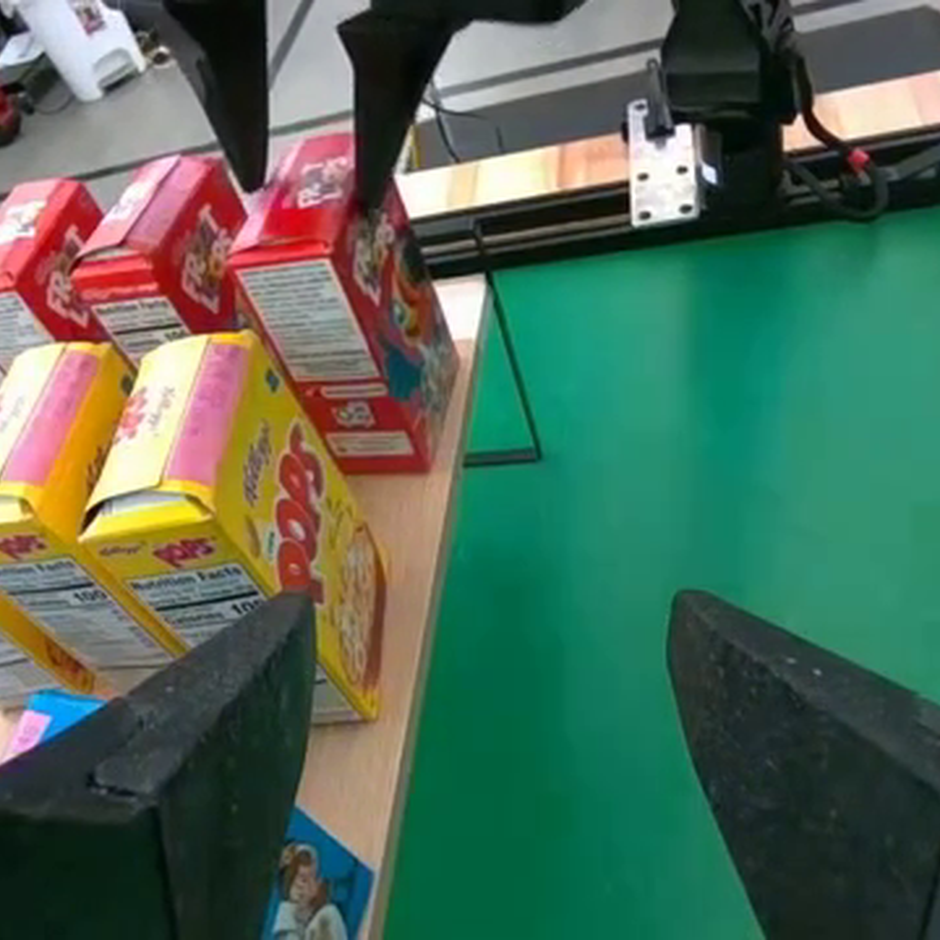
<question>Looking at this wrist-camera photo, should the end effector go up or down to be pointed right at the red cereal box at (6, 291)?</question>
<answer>up</answer>
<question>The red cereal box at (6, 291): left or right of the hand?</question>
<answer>left</answer>
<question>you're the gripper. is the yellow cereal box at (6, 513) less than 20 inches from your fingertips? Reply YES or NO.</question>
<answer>YES</answer>
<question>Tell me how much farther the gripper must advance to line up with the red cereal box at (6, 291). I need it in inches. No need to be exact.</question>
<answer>10 inches</answer>
